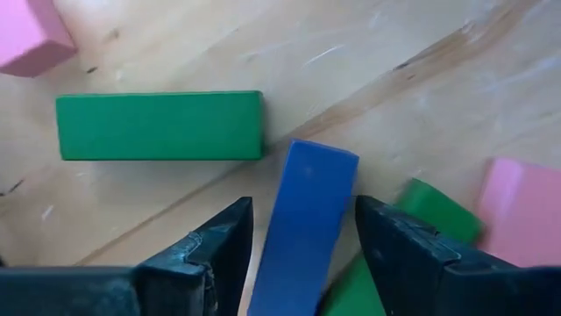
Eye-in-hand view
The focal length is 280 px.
closest to end effector among the blue block at column 301, row 219 and the green block at column 435, row 211: The blue block.
